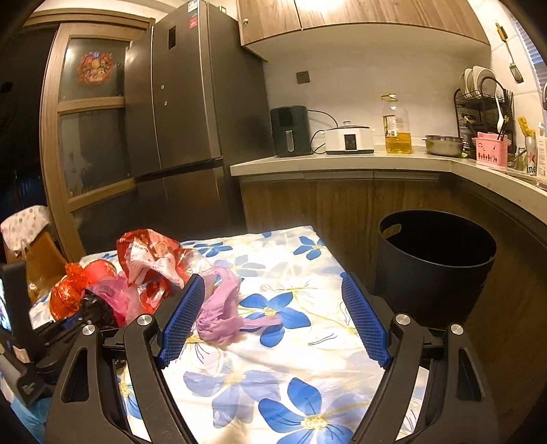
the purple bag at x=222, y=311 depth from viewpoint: 23.4cm.
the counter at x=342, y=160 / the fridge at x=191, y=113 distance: 68.3cm.
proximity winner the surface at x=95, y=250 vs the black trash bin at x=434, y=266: The black trash bin at x=434, y=266.
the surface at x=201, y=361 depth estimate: 19.5cm.
